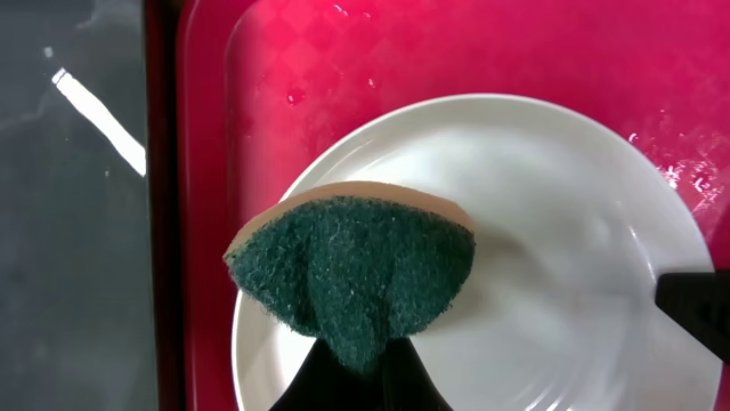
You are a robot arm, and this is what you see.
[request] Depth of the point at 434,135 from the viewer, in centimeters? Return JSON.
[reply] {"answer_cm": 15.2}
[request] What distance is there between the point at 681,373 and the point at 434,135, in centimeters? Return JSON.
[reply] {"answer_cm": 14.5}
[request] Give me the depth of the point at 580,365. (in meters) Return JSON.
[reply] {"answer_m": 0.156}
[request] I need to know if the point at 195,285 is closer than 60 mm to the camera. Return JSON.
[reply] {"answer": false}
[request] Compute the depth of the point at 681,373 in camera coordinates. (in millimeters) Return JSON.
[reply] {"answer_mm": 154}
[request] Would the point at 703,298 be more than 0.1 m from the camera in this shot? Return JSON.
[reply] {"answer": true}
